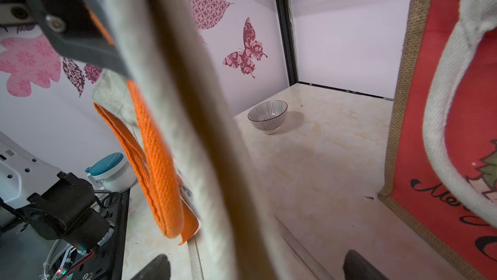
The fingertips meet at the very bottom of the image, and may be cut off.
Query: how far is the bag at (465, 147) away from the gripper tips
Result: 225 mm.
